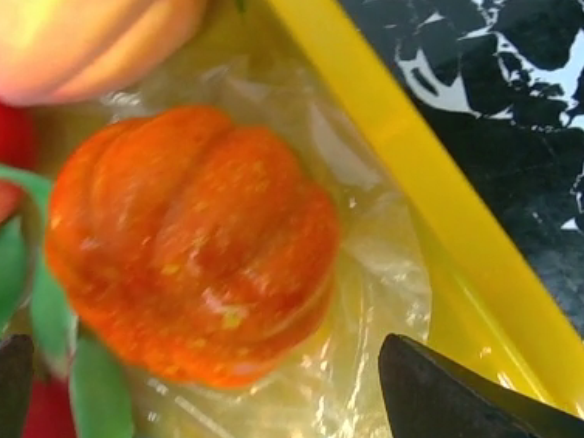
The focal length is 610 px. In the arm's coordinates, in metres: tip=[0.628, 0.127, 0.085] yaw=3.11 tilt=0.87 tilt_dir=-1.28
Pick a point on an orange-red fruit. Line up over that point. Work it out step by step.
Orange-red fruit: at (194, 239)
Going straight down, the gripper lands at: (208, 350)
Offset right in the image ~ 0.002 m
Offset up in the image ~ 0.027 m
Image right, in the arm's axes = (cos(yaw), sin(yaw)) = (cos(3.11), sin(3.11)) = (-1.000, 0.032)
Image up, in the arm's axes = (-sin(yaw), cos(yaw)) = (-0.032, -1.000)
Move = offset right * image right + offset up * image up = 0.002 * (-1.000, 0.032) + 0.027 * (-0.032, -1.000) = (-0.003, -0.027) m
Target = tip + move = (0.628, 0.127) + (-0.003, -0.027) = (0.625, 0.100) m
Length of the move = sqrt((-0.003)**2 + (-0.027)**2) = 0.027 m
Lined up before the move (within 0.02 m)? 0.027 >= 0.02, so no
